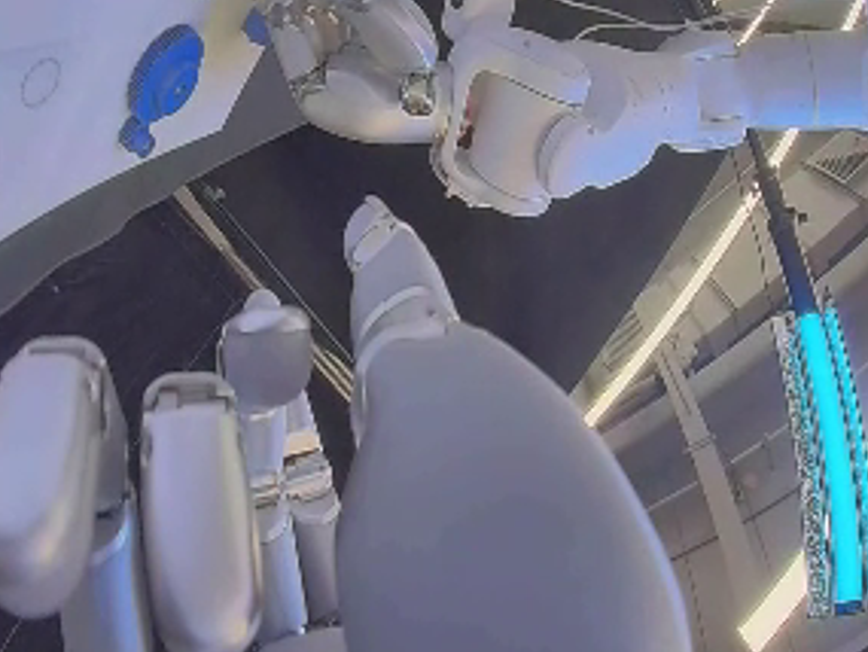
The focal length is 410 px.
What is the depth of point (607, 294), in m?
1.266
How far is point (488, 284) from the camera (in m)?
1.191
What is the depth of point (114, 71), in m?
0.185
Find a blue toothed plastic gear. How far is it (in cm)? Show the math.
Location: (165, 74)
Opposite edges: (143, 119), (188, 29)
Size in pixels = √((188 - 143)² + (119 - 29)²) = 101 px
Real size ≈ 5.6 cm
Depth = focal length · real size / size in pixels = 410 · 5.6 / 101 = 22.7 cm
